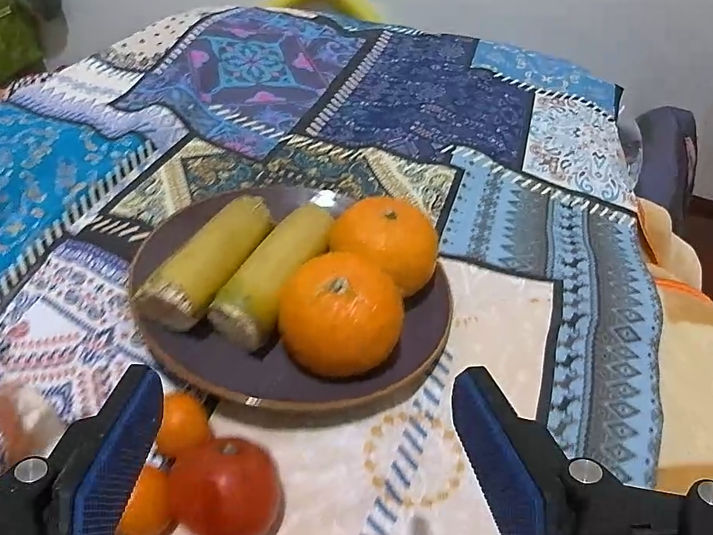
more distant of the red tomato at (226,495) / the orange at (342,310) ... the orange
camera-to-dark brown plate at (264,376) distance ... 239 mm
real distance the dark brown plate at (264,376) to the red tomato at (226,495) ... 79 mm
breadth of the orange at (342,310) ... 61 mm
